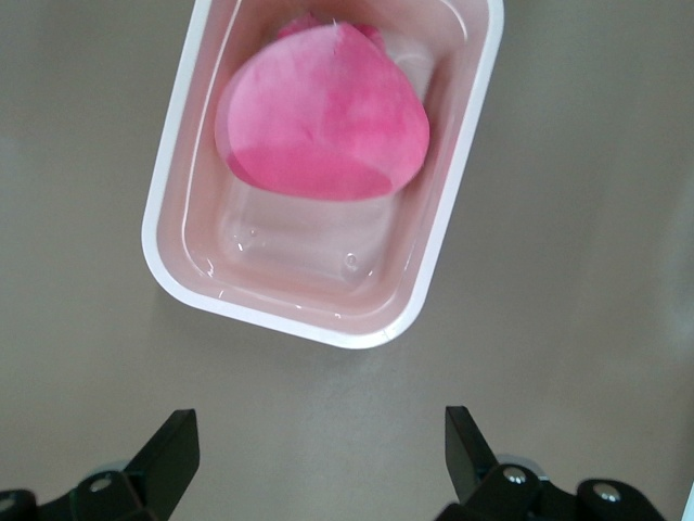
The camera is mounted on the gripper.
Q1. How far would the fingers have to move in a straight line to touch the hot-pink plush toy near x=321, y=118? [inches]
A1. 9.2

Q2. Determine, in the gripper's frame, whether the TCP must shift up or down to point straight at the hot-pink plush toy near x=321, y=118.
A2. up

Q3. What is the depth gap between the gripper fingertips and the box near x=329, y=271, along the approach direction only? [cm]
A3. 30.0

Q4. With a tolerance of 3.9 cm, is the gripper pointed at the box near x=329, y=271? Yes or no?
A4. yes

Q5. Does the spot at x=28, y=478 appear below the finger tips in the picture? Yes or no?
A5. yes

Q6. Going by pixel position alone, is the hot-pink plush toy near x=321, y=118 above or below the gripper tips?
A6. above

